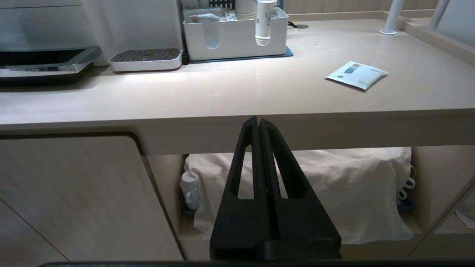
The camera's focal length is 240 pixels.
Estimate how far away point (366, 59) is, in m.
0.656
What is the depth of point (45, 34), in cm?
61.8
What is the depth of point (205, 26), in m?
0.631
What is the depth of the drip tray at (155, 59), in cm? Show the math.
Actual size ≈ 18.8 cm
Endpoints: (109, 61), (181, 58)
Size in pixels = √((181 - 109)² + (61 - 58)²) = 72 px
Depth = focal length × actual size / size in pixels = 240 × 18.8 / 72 = 62.7 cm
